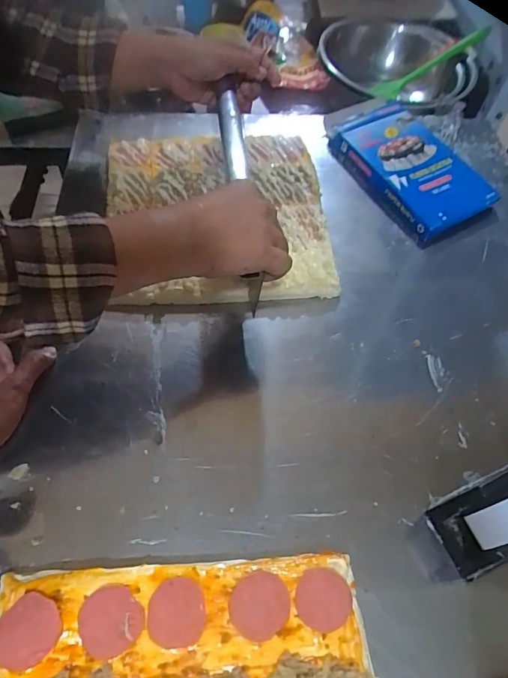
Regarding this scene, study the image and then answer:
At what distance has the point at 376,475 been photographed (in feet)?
1.351

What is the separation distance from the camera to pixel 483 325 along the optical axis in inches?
20.03

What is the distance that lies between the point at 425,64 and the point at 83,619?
921 millimetres

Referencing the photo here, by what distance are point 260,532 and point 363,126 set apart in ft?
1.781

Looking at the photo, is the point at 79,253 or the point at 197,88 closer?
the point at 79,253

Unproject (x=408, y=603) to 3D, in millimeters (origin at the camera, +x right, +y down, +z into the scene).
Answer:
(120, 205, 357)

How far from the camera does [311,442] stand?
0.423m

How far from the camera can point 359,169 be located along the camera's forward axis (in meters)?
0.609

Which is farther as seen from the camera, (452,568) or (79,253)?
(452,568)

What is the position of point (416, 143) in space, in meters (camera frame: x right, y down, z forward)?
(0.221, -0.266, 0.626)

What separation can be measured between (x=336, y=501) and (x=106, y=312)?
0.290m

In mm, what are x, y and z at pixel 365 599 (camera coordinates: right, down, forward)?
(86, 201, 355)

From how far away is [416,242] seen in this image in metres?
0.569

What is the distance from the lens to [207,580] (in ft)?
1.102

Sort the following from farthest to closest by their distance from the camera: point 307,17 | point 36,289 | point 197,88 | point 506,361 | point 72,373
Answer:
point 307,17
point 197,88
point 506,361
point 72,373
point 36,289

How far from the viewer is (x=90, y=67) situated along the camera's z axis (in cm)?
51.2

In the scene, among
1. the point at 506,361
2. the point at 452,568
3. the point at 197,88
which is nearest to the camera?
the point at 452,568

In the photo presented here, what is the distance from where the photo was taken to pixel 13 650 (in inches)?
11.72

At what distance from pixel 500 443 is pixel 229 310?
0.295 m

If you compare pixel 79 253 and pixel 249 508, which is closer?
pixel 79 253

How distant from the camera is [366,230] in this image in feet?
1.851

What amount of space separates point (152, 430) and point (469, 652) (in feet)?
0.982

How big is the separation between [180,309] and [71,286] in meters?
0.192
